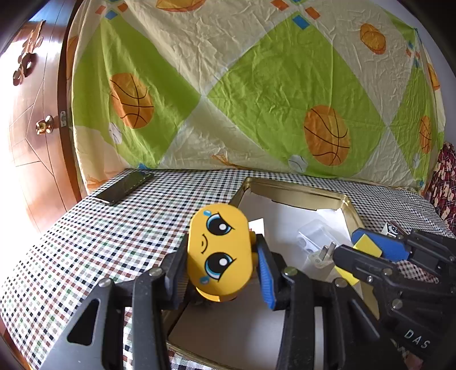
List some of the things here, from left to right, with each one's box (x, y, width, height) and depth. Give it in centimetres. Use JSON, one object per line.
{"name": "black smartphone", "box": [94, 170, 59, 35], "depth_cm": 32.2}
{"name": "gold rectangular tray", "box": [163, 177, 215, 193], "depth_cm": 29.7}
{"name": "clear plastic container", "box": [297, 219, 43, 35], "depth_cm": 20.2}

